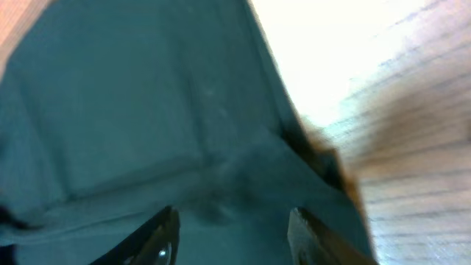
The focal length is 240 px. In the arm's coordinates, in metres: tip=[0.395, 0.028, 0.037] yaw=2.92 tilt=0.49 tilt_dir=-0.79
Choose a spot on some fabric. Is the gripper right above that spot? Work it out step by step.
Fabric: at (148, 118)
Going straight down, the gripper lands at: (264, 183)
Gap right in the image ≈ -0.084 m
Gap up in the image ≈ 0.031 m
Image right, in the arm's axes = (cos(yaw), sin(yaw)) = (cos(2.92), sin(2.92)) = (-0.976, 0.220)
Image up, in the arm's axes = (-sin(yaw), cos(yaw)) = (-0.220, -0.976)
Move = gap right · image right + gap up · image up = -0.084 · (-0.976, 0.220) + 0.031 · (-0.220, -0.976) = (0.075, -0.049) m
Target = tip + move = (0.395, 0.028) + (0.075, -0.049) = (0.470, -0.021) m
Distance to move = √(0.075² + (-0.049)²) = 0.090 m
Lined up (within 0.02 m)? 0.090 ≥ 0.02, so no
